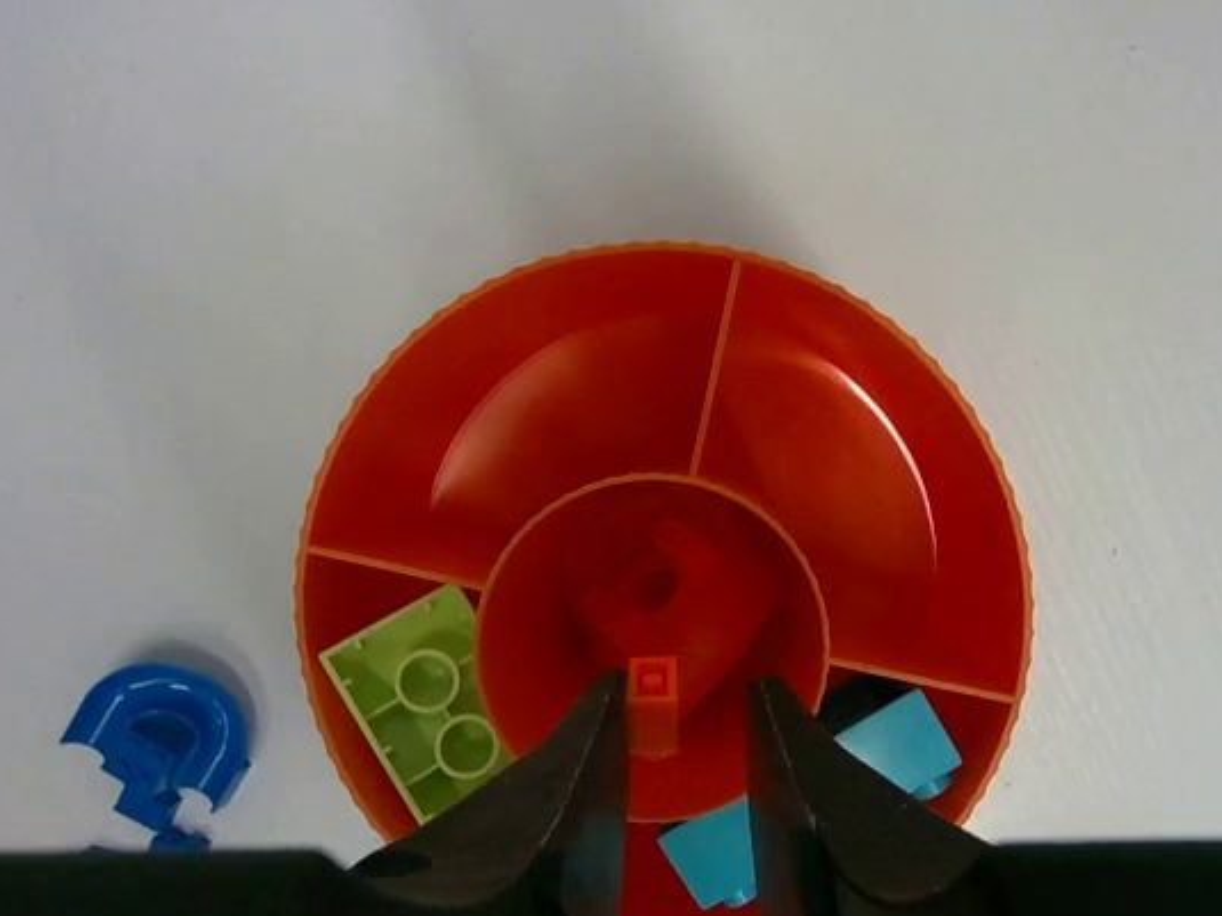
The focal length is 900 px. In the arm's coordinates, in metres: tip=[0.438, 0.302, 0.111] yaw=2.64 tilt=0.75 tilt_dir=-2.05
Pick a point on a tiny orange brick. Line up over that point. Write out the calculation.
Tiny orange brick: pixel (656, 700)
Spot straight below the gripper: (695, 630)
Error right in the picture ≈ -0.005 m
Error up in the picture ≈ 0.001 m
Picture right, in the arm's axes = (cos(yaw), sin(yaw)) = (cos(2.64), sin(2.64)) = (-0.877, 0.481)
Picture up, in the arm's axes = (-sin(yaw), cos(yaw)) = (-0.481, -0.877)
Move = error right * picture right + error up * picture up = -0.005 * (-0.877, 0.481) + 0.001 * (-0.481, -0.877) = (0.004, -0.003) m
Target = tip + move = (0.438, 0.302) + (0.004, -0.003) = (0.442, 0.299) m
Length of the move = sqrt(0.004^2 + (-0.003)^2) = 0.005 m
Already lined up (within 0.02 m)? 0.005 < 0.02, so yes
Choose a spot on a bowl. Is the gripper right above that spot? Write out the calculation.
Bowl: pixel (640, 343)
Spot straight below the gripper: (695, 630)
Error right in the picture ≈ -0.015 m
Error up in the picture ≈ 0.068 m
Picture right, in the arm's axes = (cos(yaw), sin(yaw)) = (cos(2.64), sin(2.64)) = (-0.877, 0.481)
Picture up, in the arm's axes = (-sin(yaw), cos(yaw)) = (-0.481, -0.877)
Move = error right * picture right + error up * picture up = -0.015 * (-0.877, 0.481) + 0.068 * (-0.481, -0.877) = (-0.020, -0.067) m
Target = tip + move = (0.438, 0.302) + (-0.020, -0.067) = (0.418, 0.235) m
Length of the move = sqrt((-0.020)^2 + (-0.067)^2) = 0.070 m
Lined up (within 0.02 m)? 0.070 >= 0.02, so no
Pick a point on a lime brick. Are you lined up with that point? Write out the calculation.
Lime brick: pixel (425, 695)
Spot straight below the gripper: (695, 630)
Error right in the picture ≈ -0.056 m
Error up in the picture ≈ -0.011 m
Picture right, in the arm's axes = (cos(yaw), sin(yaw)) = (cos(2.64), sin(2.64)) = (-0.877, 0.481)
Picture up, in the arm's axes = (-sin(yaw), cos(yaw)) = (-0.481, -0.877)
Move = error right * picture right + error up * picture up = -0.056 * (-0.877, 0.481) + (-0.011) * (-0.481, -0.877) = (0.054, -0.017) m
Target = tip + move = (0.438, 0.302) + (0.054, -0.017) = (0.492, 0.285) m
Length of the move = sqrt(0.054^2 + (-0.017)^2) = 0.057 m
Lined up (within 0.02 m)? 0.057 >= 0.02, so no
